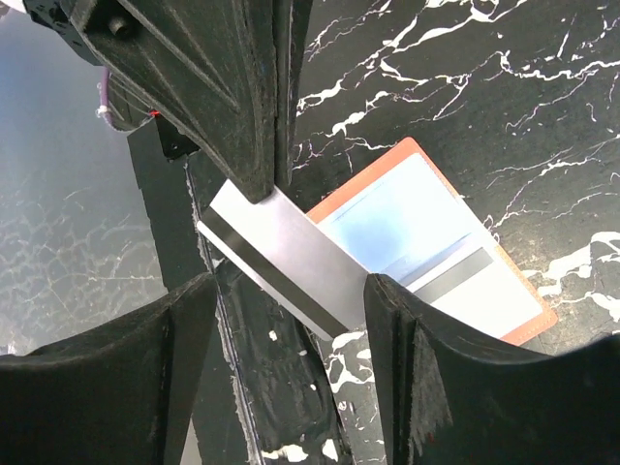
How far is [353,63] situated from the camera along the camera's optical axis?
0.31 m

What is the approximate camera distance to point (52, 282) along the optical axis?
41.5 cm

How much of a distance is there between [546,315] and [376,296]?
0.16 metres

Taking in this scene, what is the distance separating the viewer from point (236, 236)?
0.17 m

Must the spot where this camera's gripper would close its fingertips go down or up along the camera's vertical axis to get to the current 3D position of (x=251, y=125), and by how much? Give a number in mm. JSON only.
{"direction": "up", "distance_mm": 53}

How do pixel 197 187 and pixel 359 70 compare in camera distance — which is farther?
pixel 197 187

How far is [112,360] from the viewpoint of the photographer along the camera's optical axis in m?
0.07

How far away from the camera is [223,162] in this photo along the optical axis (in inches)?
5.45

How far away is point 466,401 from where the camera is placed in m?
0.07

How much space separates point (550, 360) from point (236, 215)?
0.432ft

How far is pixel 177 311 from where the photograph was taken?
4.22 inches

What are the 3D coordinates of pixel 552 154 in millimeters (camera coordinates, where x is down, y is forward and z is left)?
(-54, 251, -161)

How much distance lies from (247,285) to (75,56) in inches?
14.61

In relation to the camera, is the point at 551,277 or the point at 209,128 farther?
the point at 551,277

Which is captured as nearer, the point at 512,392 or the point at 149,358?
the point at 512,392

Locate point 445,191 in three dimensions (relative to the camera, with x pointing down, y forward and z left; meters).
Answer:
(-0.031, 0.264, -0.093)

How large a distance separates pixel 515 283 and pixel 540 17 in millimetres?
188

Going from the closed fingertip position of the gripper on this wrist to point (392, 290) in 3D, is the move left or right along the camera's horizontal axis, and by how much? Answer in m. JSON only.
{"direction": "right", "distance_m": 0.034}

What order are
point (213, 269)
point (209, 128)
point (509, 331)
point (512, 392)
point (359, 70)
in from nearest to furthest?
point (512, 392) → point (209, 128) → point (509, 331) → point (359, 70) → point (213, 269)

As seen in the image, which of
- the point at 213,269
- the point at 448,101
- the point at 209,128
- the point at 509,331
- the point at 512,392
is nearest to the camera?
the point at 512,392

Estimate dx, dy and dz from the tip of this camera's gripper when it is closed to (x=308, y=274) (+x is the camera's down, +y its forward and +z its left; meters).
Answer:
(0.000, 0.016, -0.007)

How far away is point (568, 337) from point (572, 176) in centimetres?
10.3

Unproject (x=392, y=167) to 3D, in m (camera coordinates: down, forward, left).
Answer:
(-0.051, 0.282, -0.061)

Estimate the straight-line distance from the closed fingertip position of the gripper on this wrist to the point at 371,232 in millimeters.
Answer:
141

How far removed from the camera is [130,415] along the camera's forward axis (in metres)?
0.08

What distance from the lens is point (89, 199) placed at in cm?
41.1

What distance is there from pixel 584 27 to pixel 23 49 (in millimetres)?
623
